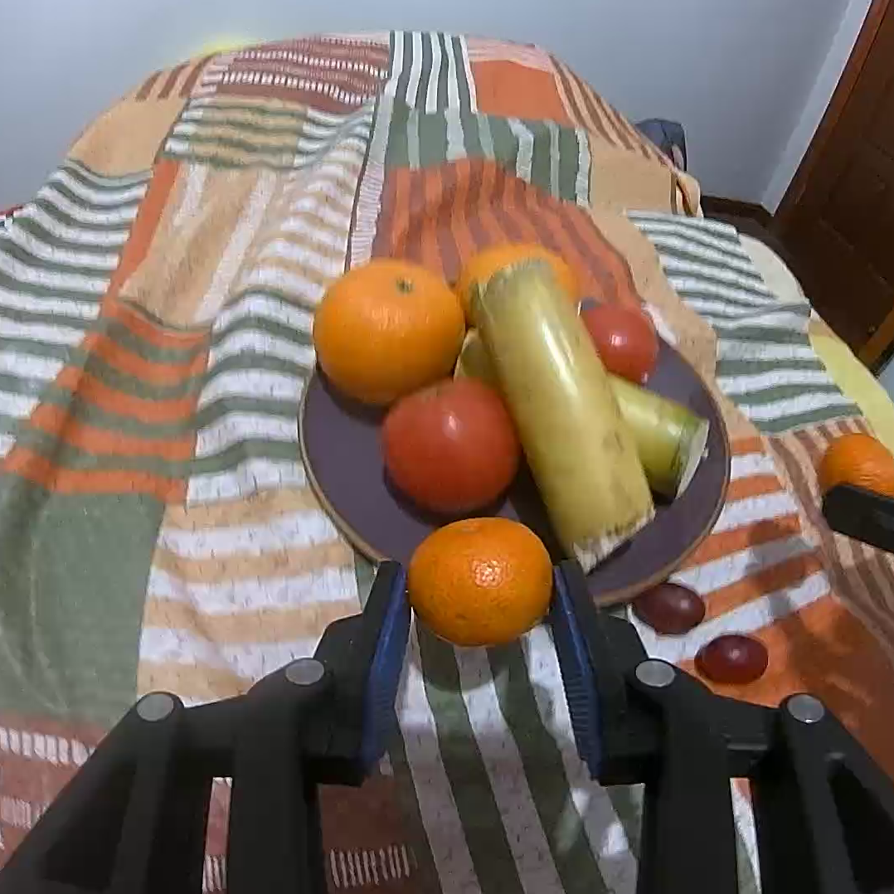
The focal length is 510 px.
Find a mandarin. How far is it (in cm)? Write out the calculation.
Pixel: (479, 580)
Edges: (408, 582), (552, 582)
Size in pixels = 552 - 408 = 144 px
Real size ~ 3.2 cm
Depth = focal length * real size / size in pixels = 510 * 3.2 / 144 = 11.3 cm
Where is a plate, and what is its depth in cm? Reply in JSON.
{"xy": [337, 443], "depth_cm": 20.2}
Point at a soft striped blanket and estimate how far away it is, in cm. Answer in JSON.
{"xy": [66, 427], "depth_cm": 17.3}
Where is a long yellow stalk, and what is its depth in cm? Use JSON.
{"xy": [560, 409], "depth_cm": 16.7}
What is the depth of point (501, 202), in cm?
36.6
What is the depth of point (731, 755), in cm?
6.1
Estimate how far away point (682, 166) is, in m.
1.283
